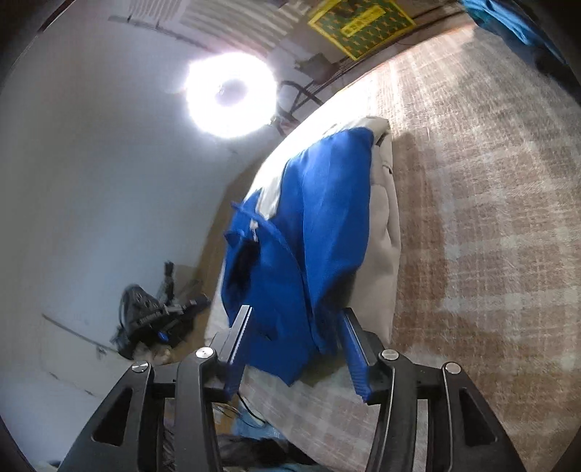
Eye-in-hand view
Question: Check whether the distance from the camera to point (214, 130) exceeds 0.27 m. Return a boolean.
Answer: true

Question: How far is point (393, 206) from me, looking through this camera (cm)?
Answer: 16 cm

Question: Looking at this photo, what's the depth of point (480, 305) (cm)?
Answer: 10 cm

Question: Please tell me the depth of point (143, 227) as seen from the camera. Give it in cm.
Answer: 200 cm

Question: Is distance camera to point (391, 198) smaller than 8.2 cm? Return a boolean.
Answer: false

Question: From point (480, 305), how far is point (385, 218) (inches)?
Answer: 4 in

